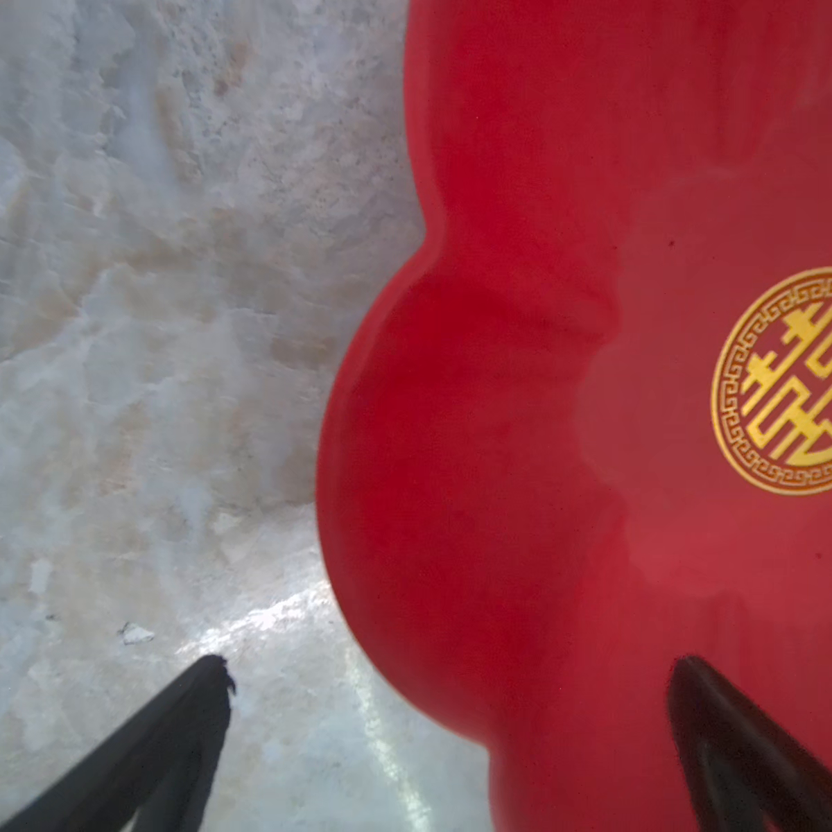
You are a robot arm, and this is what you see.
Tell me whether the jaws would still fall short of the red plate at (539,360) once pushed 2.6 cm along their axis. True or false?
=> true
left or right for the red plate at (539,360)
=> right
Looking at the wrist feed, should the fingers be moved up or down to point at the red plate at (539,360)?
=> up
